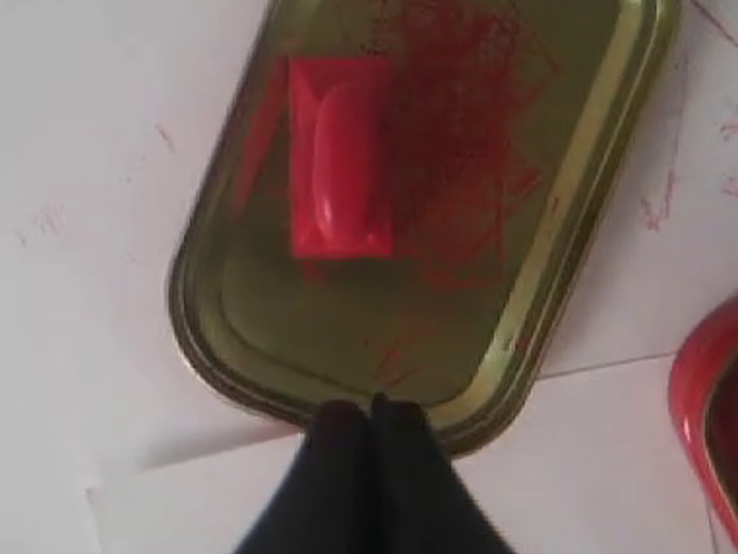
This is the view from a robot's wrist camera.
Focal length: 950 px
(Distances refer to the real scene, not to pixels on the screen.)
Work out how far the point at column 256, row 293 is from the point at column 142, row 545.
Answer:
approx. 6.6 centimeters
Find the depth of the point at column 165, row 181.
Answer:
approx. 21.7 centimeters
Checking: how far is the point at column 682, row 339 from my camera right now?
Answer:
approx. 23.3 centimeters
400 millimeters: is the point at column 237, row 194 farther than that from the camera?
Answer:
no
